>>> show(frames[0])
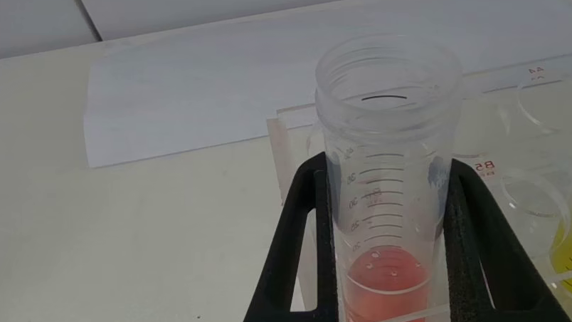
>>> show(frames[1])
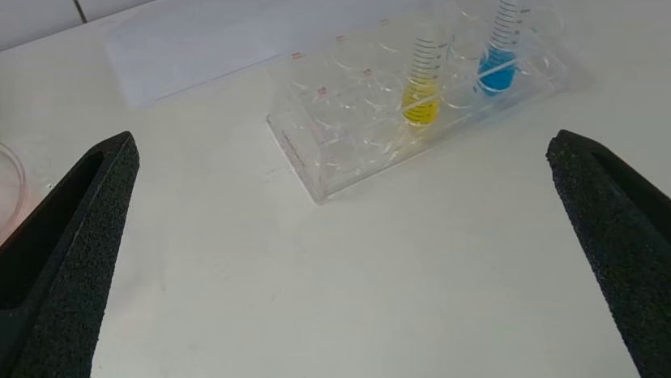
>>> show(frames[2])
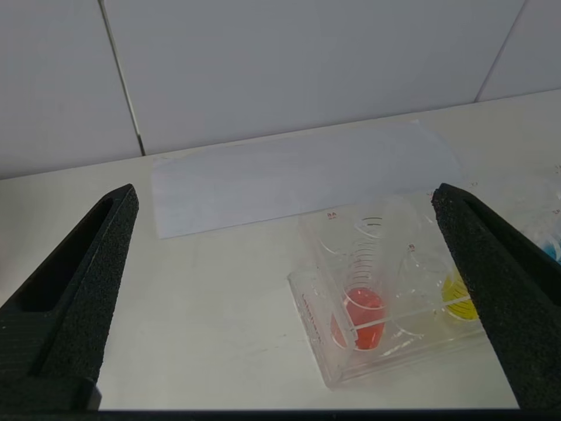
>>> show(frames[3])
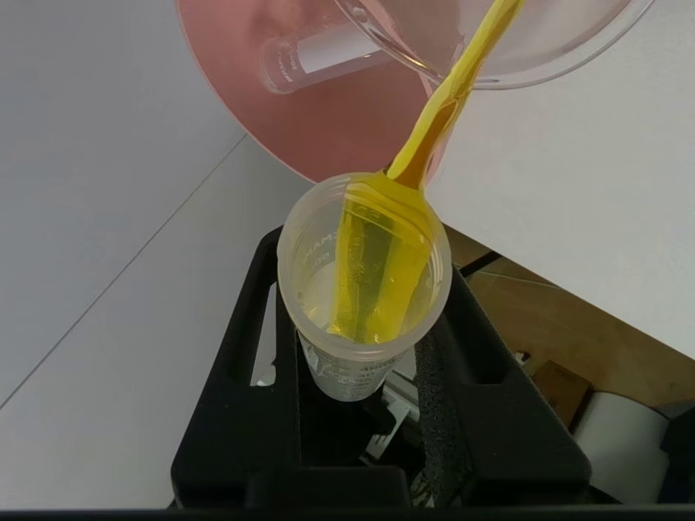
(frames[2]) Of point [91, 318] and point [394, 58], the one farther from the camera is point [394, 58].
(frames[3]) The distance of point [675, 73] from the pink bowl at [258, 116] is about 206 mm.
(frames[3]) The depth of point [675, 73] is 200 mm.
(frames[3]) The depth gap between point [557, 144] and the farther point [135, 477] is 275 mm.
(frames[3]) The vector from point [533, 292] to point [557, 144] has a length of 1783 mm.
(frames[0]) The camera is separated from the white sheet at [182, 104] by 273 mm.
